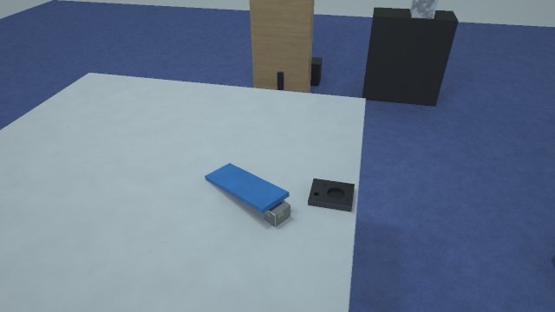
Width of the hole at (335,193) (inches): 1.7 inches
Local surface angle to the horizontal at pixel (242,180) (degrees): 10°
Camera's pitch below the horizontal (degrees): 36°
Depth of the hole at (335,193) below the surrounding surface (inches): 0.4 inches
